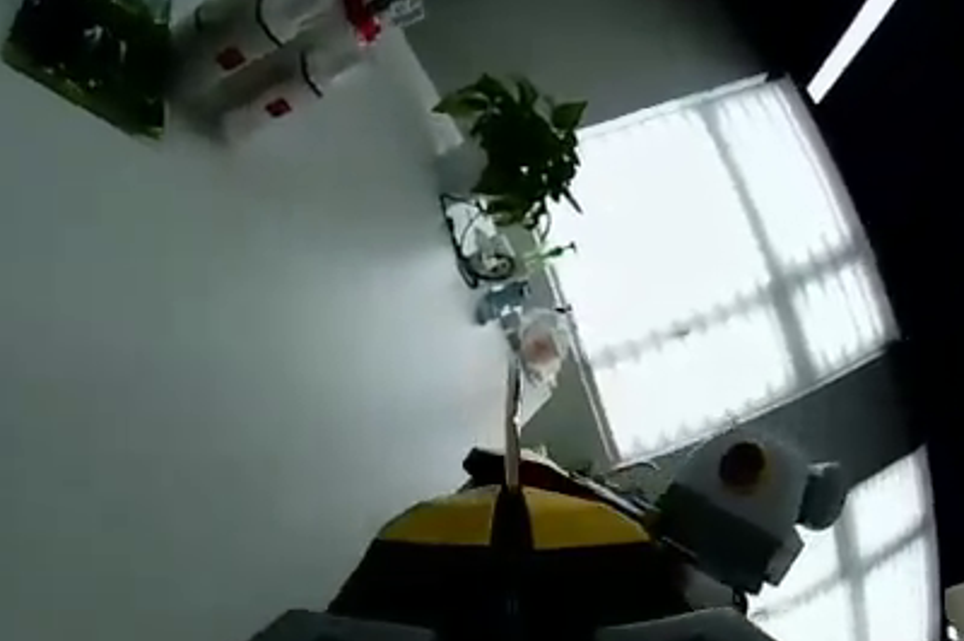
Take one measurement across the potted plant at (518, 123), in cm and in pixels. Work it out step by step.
True size ≈ 34.2 cm
Edges: (496, 76), (555, 202)
Apparent size = √((555 - 496)² + (202 - 76)²) = 139 px
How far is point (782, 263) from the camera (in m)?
2.40
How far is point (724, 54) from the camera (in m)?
2.60
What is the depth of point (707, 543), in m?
0.20
